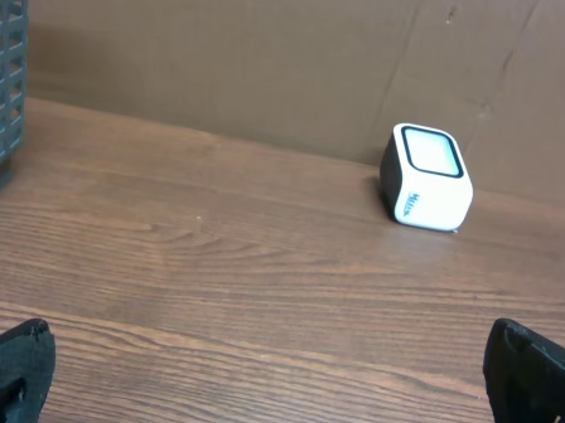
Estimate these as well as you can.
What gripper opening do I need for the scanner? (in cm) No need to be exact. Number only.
12
